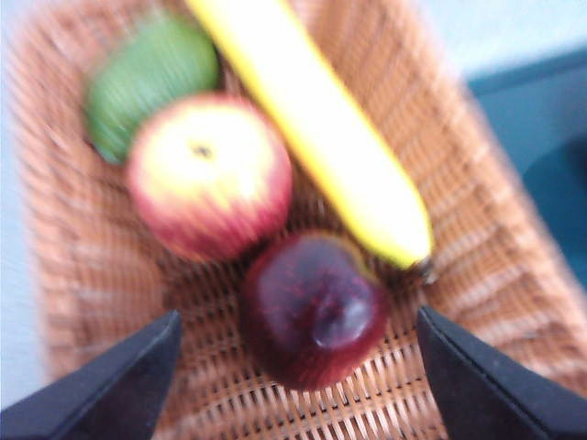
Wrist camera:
- How distant is the wicker basket near [477, 275] from the banana near [312, 119] in meters? Return JSON.
- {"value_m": 0.103}
- Quick check: how far is the red-yellow fruit near [209, 174] from the green fruit near [151, 78] in meters? Return JSON.
- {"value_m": 0.070}
- From the camera, how far is the banana near [312, 119] in meters? Return JSON.
- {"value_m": 0.197}
- width of the plum near [312, 316] in meters? Return JSON.
- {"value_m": 0.055}
- depth of the red-yellow fruit near [209, 174]
(Unit: meters) Return JSON.
- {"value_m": 0.162}
- closer to camera: the green fruit near [151, 78] or the plum near [312, 316]? Return JSON.
- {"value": "plum"}
